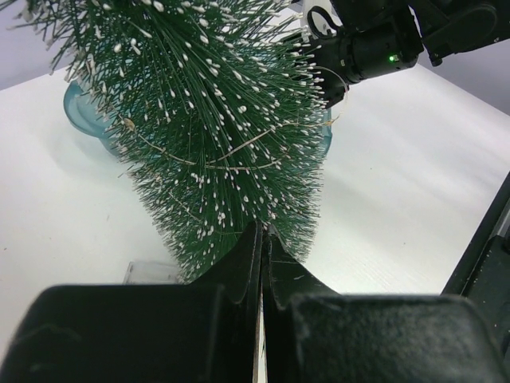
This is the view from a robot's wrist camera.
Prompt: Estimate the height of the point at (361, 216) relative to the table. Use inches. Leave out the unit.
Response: 0.0

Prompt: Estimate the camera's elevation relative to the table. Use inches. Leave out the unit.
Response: 15.1

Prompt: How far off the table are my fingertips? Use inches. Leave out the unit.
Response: 9.9

